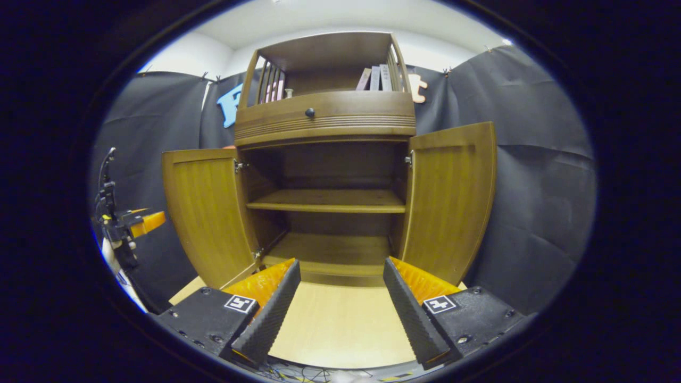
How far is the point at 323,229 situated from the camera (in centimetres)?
88.8

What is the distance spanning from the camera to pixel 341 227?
0.879m

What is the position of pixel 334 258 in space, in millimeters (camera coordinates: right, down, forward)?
(-28, 297, 663)

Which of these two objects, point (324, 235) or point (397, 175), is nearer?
point (397, 175)

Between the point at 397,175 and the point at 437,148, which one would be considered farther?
the point at 397,175

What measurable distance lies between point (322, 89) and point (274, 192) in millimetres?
647

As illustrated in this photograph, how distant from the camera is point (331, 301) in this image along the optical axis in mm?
494

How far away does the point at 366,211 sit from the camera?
1.602ft

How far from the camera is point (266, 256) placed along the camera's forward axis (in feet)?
2.144

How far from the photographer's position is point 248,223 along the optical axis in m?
0.554

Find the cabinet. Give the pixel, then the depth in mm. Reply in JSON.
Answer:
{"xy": [324, 119], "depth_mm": 423}

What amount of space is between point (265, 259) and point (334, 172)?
55.6 cm

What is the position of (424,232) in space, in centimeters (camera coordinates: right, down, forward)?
(20.0, 10.2, 36.6)

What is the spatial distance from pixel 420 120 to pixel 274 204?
1.008m

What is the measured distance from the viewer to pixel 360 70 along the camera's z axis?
2.238ft

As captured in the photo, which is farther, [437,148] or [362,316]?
[362,316]

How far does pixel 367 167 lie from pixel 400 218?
336 millimetres

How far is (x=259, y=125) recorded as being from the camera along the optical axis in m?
0.438
